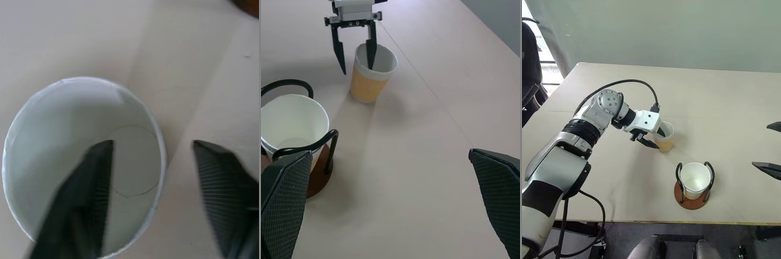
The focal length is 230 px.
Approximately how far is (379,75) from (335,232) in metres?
0.242

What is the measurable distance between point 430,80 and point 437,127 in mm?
135

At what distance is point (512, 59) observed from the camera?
0.779 m

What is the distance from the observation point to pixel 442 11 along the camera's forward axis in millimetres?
776

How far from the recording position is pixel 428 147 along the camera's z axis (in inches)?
17.21

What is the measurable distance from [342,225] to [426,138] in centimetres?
22.7

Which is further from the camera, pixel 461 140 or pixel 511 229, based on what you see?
pixel 461 140

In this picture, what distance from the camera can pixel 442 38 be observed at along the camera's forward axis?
26.69 inches

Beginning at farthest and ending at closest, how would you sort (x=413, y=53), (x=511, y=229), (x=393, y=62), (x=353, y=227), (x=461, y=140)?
(x=413, y=53), (x=461, y=140), (x=393, y=62), (x=353, y=227), (x=511, y=229)

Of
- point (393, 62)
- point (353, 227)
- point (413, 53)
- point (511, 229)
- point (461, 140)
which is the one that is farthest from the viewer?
point (413, 53)

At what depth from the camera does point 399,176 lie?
1.244ft

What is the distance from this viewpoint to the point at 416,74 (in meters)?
0.539

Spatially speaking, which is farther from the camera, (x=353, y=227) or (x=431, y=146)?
(x=431, y=146)

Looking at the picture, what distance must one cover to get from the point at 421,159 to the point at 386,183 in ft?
0.292

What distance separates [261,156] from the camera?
302 millimetres

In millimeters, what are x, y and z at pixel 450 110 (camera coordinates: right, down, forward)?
(132, -43, 520)

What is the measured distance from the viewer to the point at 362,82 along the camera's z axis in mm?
383

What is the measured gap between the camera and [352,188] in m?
0.336

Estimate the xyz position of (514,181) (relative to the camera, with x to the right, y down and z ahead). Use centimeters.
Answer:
(4.0, 1.7, 7.8)

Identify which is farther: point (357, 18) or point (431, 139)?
point (431, 139)

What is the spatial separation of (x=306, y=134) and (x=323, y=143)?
56mm

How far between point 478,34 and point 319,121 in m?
0.720

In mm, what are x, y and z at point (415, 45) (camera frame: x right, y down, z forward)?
(65, -223, 607)
